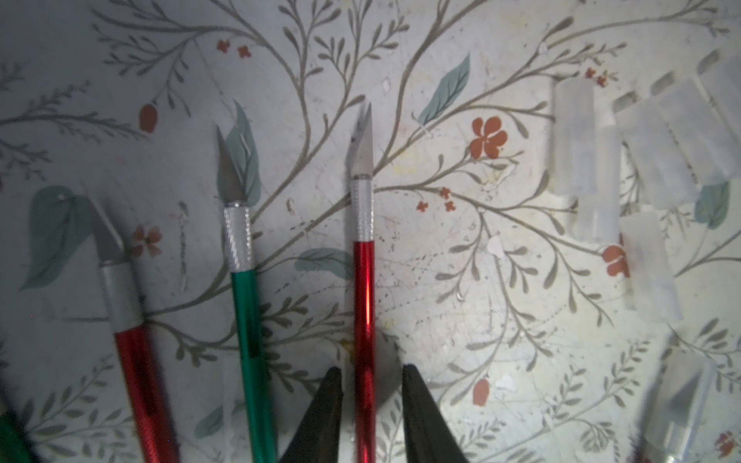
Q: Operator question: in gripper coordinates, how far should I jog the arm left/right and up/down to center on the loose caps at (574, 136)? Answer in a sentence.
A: The sideways and vertical offset from the gripper's axis to the loose caps at (574, 136) is 7.8 centimeters right and 7.4 centimeters up.
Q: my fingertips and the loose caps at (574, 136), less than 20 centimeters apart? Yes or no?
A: yes
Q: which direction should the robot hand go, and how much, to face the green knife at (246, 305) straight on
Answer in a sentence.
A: In its own frame, the gripper should go toward the green knife at (246, 305) by 4.1 centimeters left and 2.9 centimeters up.
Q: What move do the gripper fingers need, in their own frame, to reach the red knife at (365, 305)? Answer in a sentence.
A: The move that takes the tool tip to the red knife at (365, 305), in its own frame, is 0.2 centimeters left, 2.5 centimeters up and 0.8 centimeters forward.
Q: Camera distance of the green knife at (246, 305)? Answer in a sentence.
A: The camera sees the green knife at (246, 305) at a depth of 8.6 centimeters.
